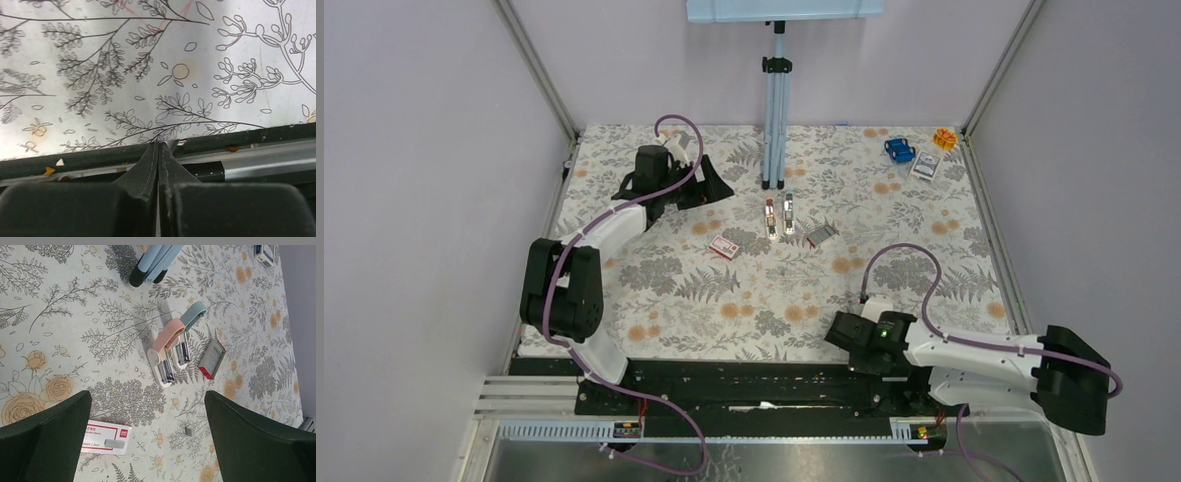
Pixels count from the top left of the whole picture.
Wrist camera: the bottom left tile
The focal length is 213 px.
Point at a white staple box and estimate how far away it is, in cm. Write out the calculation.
Pixel: (107, 436)
Edges: (103, 454), (109, 423)
Size in the image = √((109 - 103)² + (454 - 423)²) = 32 px
Physical size ≈ 3.7 cm
Depth = focal length · physical size / size in the image = 213 · 3.7 / 32 = 24.6 cm
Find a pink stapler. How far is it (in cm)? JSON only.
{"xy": [164, 346], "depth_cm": 29.9}
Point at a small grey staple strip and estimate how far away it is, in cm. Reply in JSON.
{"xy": [188, 430], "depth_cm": 35.5}
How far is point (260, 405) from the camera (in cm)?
51.7
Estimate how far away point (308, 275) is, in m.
0.630
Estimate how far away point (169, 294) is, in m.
0.346
